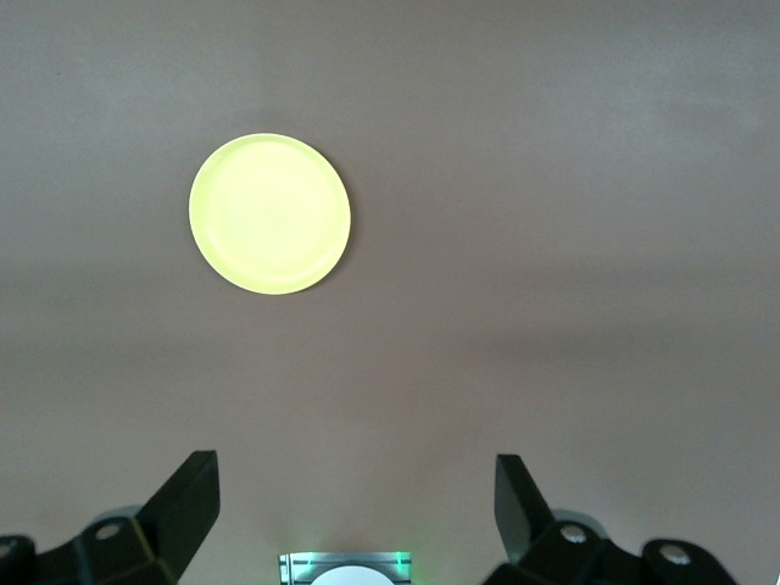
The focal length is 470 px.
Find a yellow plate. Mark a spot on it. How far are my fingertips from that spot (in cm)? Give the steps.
Where the fingertips would meet: pixel (362, 466), depth ≈ 16.4 cm
Yellow plate: pixel (269, 204), depth ≈ 55.5 cm
Forward = object depth − fingertip depth = 55.5 − 16.4 = 39.1 cm
Right of the fingertips ≈ -13.4 cm
Down from the fingertips ≈ -16.6 cm
Distance = √(forward² + right² + down²) = √(39.1² + (-13.4)² + (-16.6)²) = 44.5 cm
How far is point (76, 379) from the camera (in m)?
0.609
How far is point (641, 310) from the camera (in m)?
0.603
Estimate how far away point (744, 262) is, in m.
0.590
